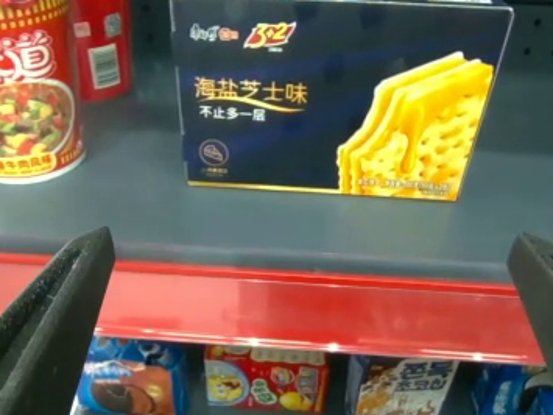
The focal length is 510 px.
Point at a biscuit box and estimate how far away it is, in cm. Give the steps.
Location: (335, 77)
Edge pixels: (177, 83), (488, 97)
Size in pixels = √((488 - 177)² + (97 - 83)²) = 311 px
Real size ≈ 15.1 cm
Distance from the camera = focal length · real size / size in pixels = 510 · 15.1 / 311 = 24.8 cm
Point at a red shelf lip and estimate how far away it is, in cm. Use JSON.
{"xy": [387, 315], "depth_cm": 23.7}
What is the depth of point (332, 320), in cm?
24.1
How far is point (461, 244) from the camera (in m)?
0.249
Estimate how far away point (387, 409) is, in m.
0.559
